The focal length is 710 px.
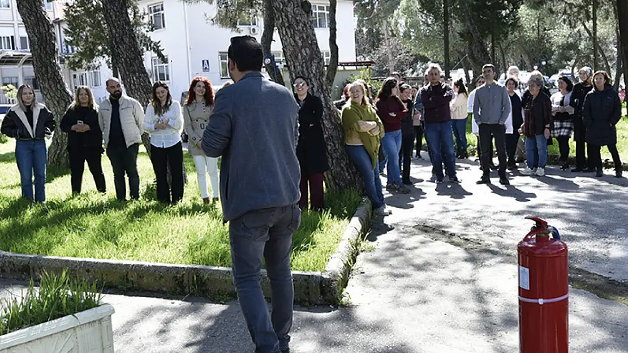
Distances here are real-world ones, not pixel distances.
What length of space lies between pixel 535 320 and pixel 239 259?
1764mm

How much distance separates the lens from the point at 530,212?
9.33 metres

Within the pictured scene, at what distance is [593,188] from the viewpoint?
36.5ft

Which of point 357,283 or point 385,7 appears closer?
point 357,283

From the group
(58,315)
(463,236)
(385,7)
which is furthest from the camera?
(385,7)

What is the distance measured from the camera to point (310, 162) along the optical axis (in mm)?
8930

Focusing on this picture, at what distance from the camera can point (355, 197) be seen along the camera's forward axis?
31.7 ft

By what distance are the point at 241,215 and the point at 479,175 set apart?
31.2ft

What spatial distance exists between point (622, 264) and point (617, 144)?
30.9 feet

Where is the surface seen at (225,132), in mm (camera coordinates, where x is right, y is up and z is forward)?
(-531, 265, 4242)

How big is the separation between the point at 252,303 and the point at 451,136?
869 centimetres

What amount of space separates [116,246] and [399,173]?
18.5ft

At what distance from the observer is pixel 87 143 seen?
35.3ft

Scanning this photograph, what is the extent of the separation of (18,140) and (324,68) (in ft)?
15.2

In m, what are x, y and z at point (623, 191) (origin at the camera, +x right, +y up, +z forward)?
(4.72, -0.22, 10.77)

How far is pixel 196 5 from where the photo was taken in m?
39.8

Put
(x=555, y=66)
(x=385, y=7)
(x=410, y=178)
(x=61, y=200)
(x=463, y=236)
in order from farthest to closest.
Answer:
1. (x=555, y=66)
2. (x=385, y=7)
3. (x=410, y=178)
4. (x=61, y=200)
5. (x=463, y=236)

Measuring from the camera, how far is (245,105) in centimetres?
420

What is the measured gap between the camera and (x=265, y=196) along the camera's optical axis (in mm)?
4230

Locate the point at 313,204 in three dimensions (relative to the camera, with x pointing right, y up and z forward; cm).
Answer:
(-1, -36, 912)

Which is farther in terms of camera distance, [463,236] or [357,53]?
[357,53]

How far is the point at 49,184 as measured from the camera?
43.4ft

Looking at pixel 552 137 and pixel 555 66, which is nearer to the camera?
pixel 552 137
